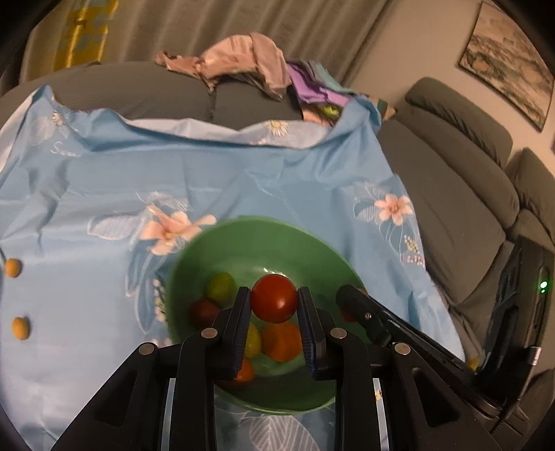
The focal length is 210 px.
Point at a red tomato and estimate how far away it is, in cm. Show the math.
Pixel: (274, 293)
Opposite edges: (274, 274), (274, 323)
Apparent size = 323 − 274 = 49 px
Real size ≈ 2.9 cm
Distance = focal length × real size / apparent size = 210 × 2.9 / 49 = 12.4 cm
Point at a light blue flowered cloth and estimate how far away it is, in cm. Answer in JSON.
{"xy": [103, 196], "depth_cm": 25.8}
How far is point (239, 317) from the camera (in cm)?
9.4
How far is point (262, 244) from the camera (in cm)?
26.2
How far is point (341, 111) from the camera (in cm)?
53.3
